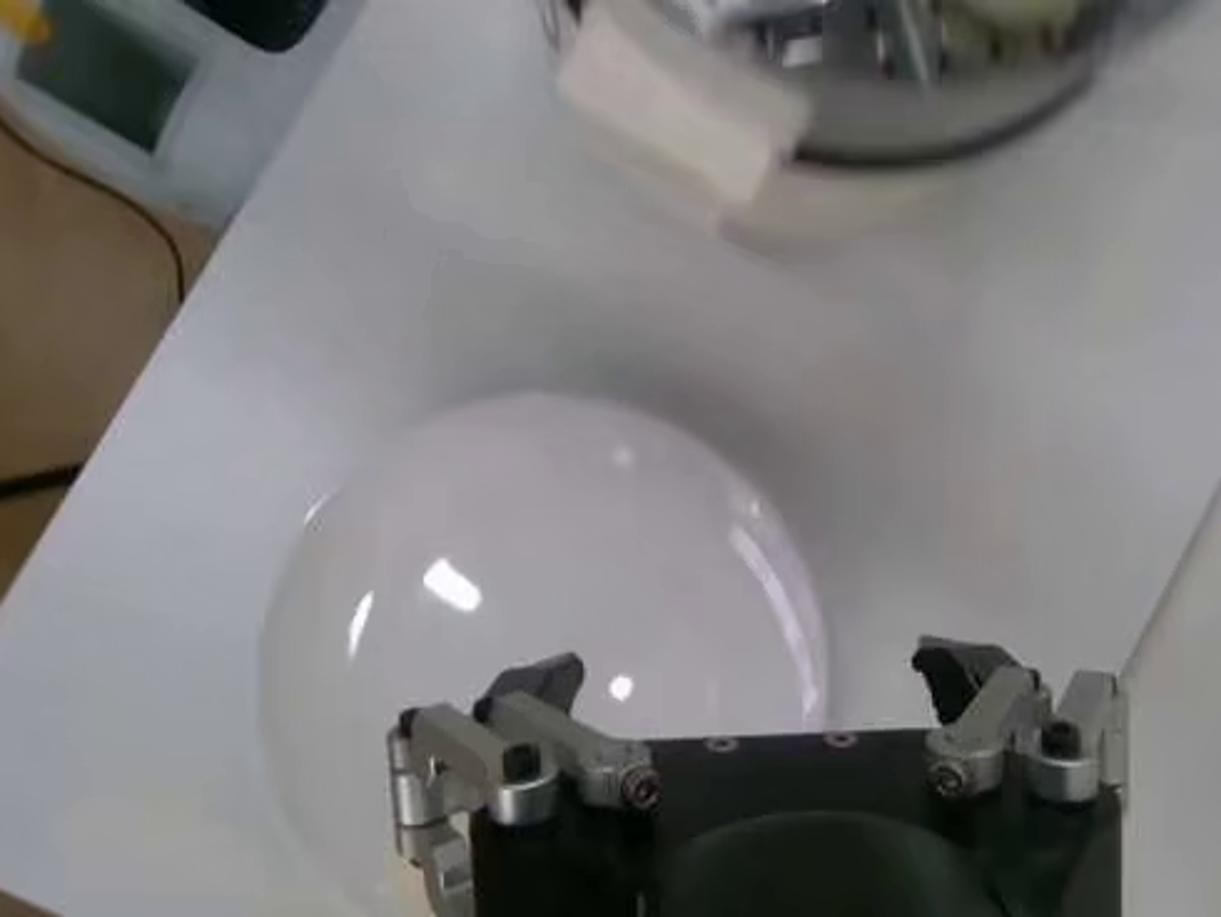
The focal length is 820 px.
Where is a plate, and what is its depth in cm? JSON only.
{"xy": [529, 624], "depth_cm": 46.7}
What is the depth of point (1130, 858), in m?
0.526
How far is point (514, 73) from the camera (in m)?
0.463
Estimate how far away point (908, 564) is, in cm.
50.6
